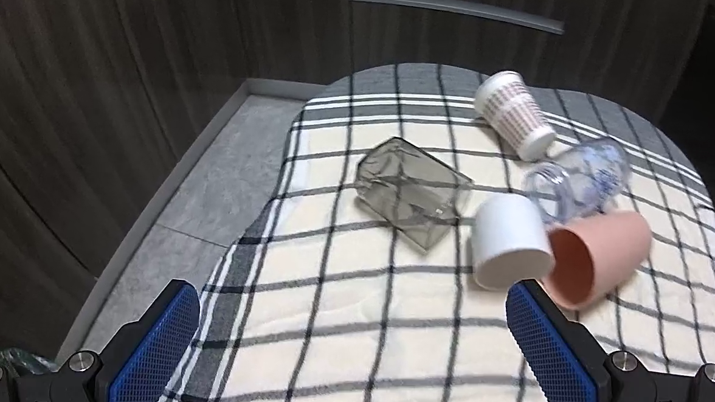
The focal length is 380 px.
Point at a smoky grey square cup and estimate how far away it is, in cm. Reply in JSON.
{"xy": [412, 193], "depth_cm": 31.8}
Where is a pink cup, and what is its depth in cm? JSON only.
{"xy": [597, 257], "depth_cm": 24.4}
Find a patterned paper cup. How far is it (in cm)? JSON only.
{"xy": [515, 114], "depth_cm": 39.5}
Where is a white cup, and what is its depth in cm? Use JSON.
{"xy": [509, 245], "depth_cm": 26.5}
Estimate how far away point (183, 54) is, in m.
0.902
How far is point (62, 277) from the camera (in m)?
0.609
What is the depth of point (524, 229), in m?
0.273
